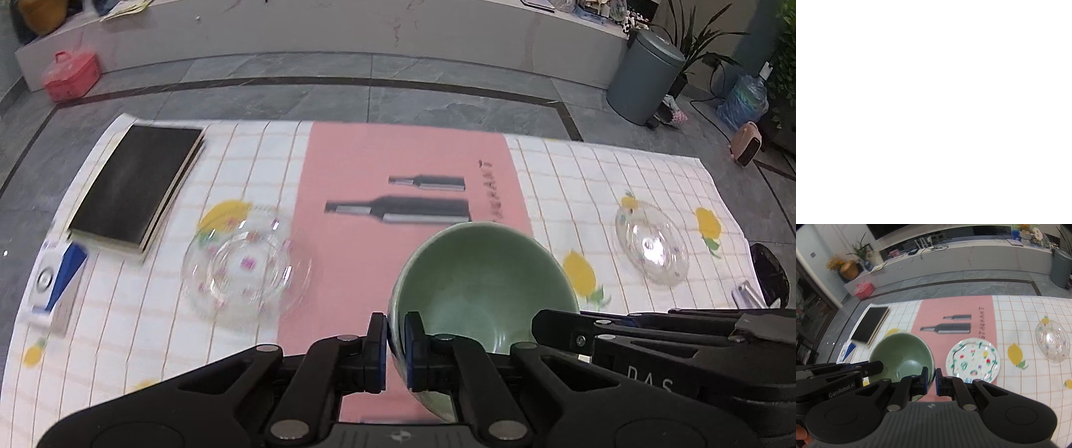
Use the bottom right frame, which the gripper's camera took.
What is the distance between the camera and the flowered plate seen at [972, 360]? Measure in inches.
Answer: Depth: 13.1 inches.
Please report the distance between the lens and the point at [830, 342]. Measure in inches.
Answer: Its depth is about 57.8 inches.
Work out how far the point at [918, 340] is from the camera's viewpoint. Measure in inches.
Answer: It's roughly 6.0 inches from the lens.
